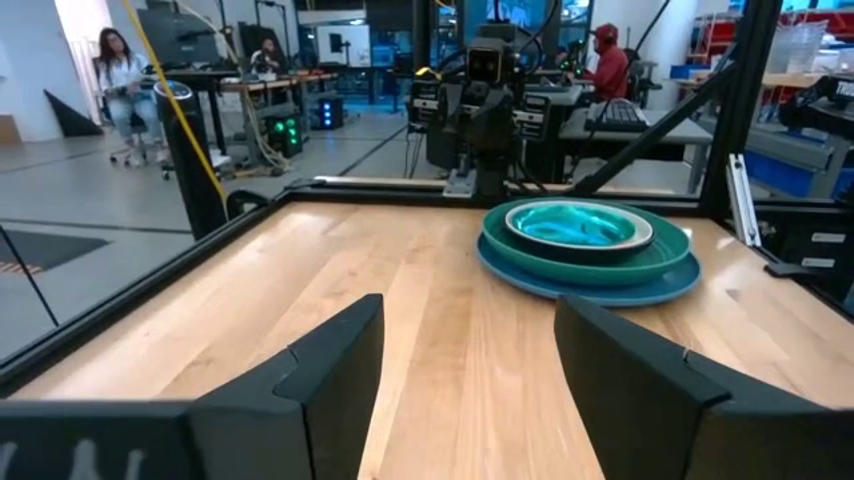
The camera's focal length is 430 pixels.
Tell me whether the teal plate @ (638, 268) sits left of the fingers.
Nope.

Tell me whether the blue plate @ (665, 288) sits left of the fingers.
Nope.

How far is it, along the gripper's heading, from the fingertips to the blue plate @ (665, 288) (millimetres)?
Approx. 320 mm.

gripper pushed 430 mm where it points... still short of the teal plate @ (638, 268)?
Nope.

